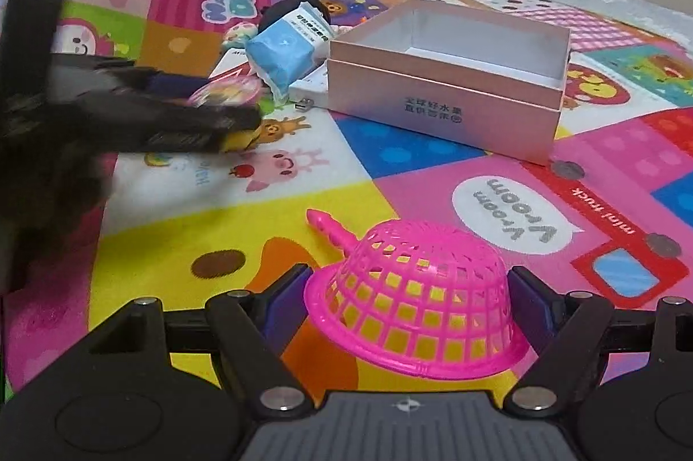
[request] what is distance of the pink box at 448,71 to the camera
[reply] It's 31.3 centimeters away.
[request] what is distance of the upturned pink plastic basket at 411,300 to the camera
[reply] It's 11.8 centimeters away.
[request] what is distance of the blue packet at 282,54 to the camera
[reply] It's 39.6 centimeters away.
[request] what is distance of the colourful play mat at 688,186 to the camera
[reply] It's 30.9 centimeters away.
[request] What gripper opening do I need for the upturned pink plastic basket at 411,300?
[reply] 6.3 centimeters
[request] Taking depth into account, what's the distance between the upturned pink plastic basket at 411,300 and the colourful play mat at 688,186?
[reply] approx 30.6 centimeters
